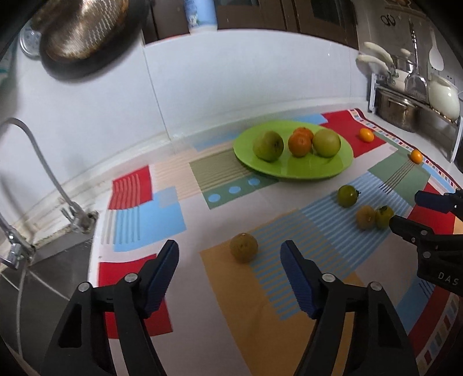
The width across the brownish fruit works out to 2.7 cm.
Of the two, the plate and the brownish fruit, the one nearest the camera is the brownish fruit.
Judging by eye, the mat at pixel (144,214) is 24.2 cm from the camera.
